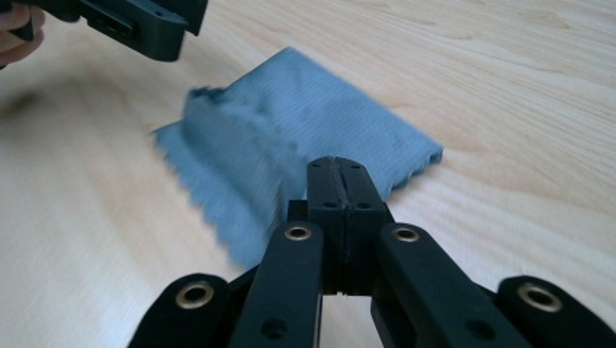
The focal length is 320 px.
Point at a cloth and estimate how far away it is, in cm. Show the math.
Position in the image: (305, 109)
Edge pixels: (191, 193), (374, 101)
Size in pixels = √((374 - 191)² + (193 - 101)²) = 205 px
Physical size ≈ 11.7 cm
Distance from the camera = focal length · physical size / size in pixels = 320 · 11.7 / 205 = 18.3 cm
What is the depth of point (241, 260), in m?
0.136
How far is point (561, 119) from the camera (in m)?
0.184
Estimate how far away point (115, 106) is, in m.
0.217
